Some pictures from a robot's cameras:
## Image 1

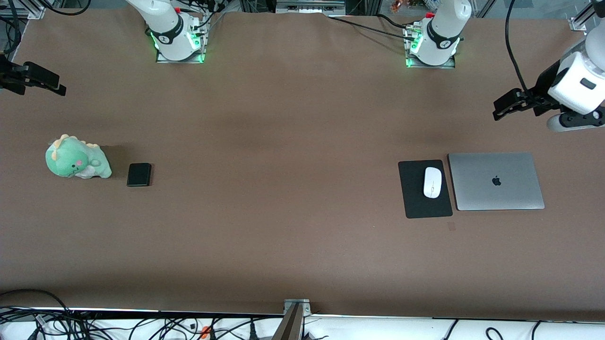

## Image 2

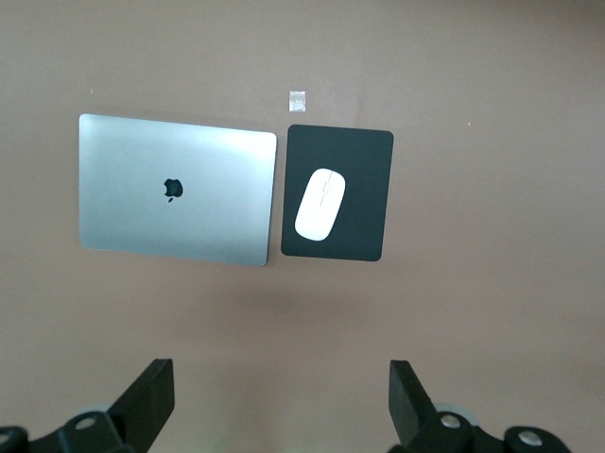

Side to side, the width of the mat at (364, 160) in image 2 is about 6.3 inches.
